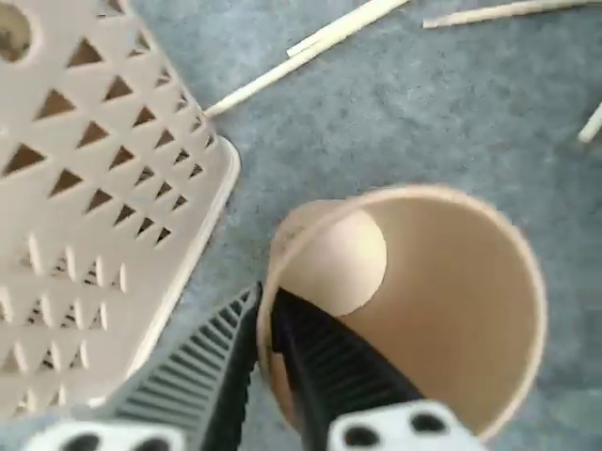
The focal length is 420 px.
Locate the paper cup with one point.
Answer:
[442,309]

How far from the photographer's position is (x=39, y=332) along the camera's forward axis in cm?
12.4

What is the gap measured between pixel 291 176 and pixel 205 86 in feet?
0.232

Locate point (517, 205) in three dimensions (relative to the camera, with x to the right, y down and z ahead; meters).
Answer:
(0.097, -0.010, 0.190)

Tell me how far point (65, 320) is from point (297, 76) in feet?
0.516

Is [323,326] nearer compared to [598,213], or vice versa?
[323,326]

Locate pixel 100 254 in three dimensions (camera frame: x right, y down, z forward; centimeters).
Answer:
(-6.4, 0.9, 13.7)

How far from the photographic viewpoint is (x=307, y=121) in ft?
0.705

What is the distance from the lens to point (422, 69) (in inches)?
8.37

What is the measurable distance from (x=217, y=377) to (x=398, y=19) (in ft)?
0.666

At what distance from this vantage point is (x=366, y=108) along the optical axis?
0.212 metres

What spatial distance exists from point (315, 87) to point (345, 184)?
2.17 inches

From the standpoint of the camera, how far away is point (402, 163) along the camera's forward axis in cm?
20.3

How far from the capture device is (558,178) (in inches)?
7.49

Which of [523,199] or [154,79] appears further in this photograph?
[523,199]

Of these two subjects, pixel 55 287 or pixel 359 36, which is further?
pixel 359 36

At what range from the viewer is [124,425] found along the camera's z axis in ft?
0.246

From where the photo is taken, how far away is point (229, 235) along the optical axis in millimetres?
204
